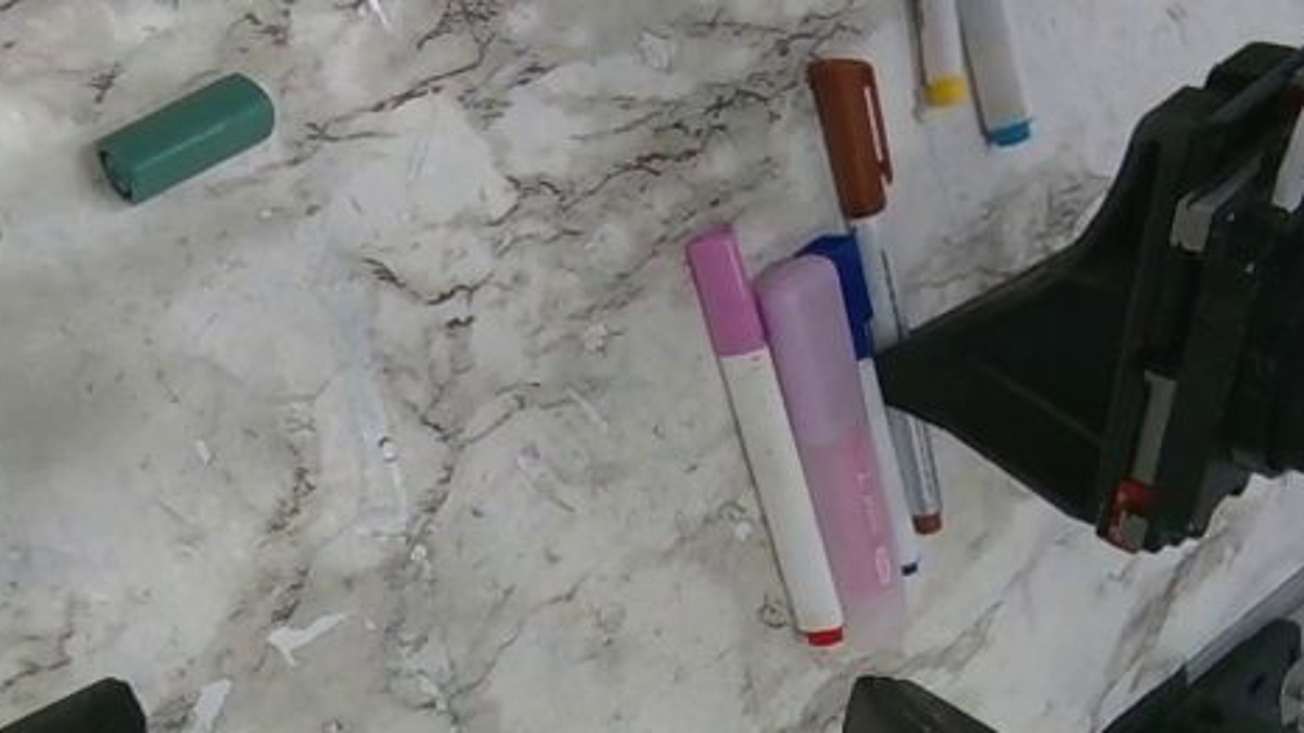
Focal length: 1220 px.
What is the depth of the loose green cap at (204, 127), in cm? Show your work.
Real size ≈ 3.3 cm
Edges: (105, 178), (270, 95)
Apparent size = √((270 - 105)² + (178 - 95)²) = 185 px
Depth = focal length · real size / apparent size = 1220 · 3.3 / 185 = 21.8 cm
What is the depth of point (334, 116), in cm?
23.7
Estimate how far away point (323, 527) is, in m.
0.252
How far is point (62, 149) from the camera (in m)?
0.209
